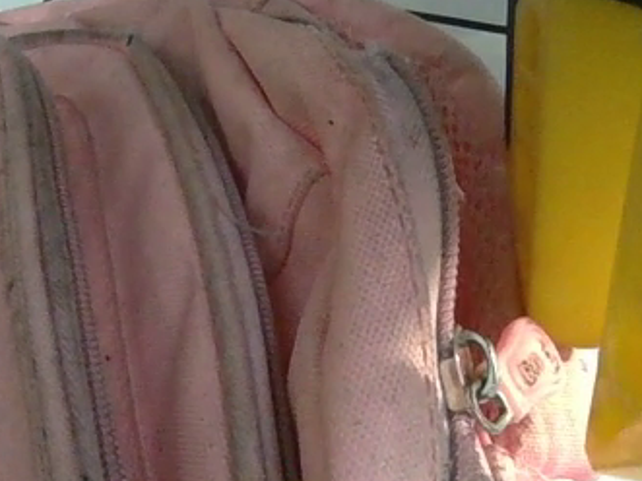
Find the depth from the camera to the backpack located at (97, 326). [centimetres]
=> 12.6 cm
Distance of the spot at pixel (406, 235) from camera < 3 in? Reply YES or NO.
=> NO
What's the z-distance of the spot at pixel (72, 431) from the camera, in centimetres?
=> 11.3 cm
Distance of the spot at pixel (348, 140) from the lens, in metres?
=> 0.116 m
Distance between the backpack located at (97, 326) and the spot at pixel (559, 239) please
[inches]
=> 3.1 in
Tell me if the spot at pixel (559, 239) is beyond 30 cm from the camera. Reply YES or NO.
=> NO
